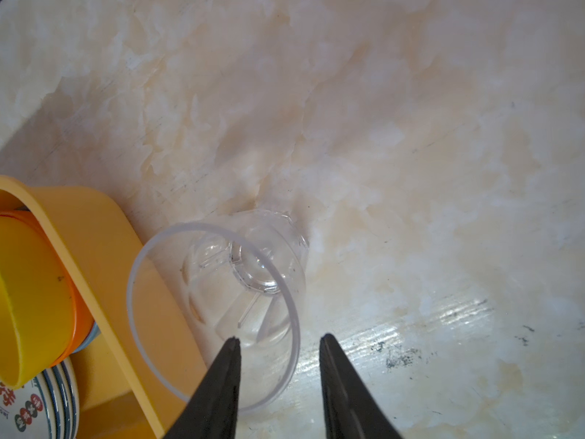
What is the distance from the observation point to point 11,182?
5.50 inches

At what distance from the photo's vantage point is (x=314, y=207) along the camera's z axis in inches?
7.02

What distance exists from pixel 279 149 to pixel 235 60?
6.7cm

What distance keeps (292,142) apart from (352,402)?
0.144m

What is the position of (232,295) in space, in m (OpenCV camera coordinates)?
(-0.051, 0.059, 0.205)

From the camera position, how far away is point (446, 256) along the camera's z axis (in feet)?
0.547

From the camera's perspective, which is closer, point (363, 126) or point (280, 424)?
point (363, 126)

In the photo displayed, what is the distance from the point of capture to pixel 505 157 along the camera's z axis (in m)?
0.149

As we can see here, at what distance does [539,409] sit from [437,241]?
121 mm

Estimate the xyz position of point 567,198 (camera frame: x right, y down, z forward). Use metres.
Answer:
(0.155, -0.012, 0.148)

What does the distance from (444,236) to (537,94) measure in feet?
0.285

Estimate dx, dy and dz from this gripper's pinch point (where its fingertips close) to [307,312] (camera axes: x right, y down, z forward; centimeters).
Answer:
(1.7, 2.1, 9.9)

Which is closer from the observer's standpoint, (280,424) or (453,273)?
(453,273)

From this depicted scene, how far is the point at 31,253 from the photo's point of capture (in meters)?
0.145

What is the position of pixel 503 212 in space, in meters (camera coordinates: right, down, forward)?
(0.126, -0.005, 0.155)

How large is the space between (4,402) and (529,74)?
532 millimetres

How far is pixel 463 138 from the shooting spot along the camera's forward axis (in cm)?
15.2

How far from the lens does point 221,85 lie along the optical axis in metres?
0.175

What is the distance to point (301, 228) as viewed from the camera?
0.183m

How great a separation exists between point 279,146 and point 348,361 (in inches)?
5.29

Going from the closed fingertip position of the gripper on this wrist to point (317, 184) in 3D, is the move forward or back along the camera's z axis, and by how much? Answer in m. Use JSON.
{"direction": "forward", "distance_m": 0.078}

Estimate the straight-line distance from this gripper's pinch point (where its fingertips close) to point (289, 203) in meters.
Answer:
0.103

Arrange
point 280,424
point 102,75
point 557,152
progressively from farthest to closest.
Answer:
point 280,424 → point 102,75 → point 557,152

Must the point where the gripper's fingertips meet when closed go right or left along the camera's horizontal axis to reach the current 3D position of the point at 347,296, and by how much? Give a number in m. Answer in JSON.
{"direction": "right", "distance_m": 0.046}

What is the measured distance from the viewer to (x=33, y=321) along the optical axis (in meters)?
0.139

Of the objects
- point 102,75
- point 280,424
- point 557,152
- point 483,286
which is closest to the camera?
point 557,152
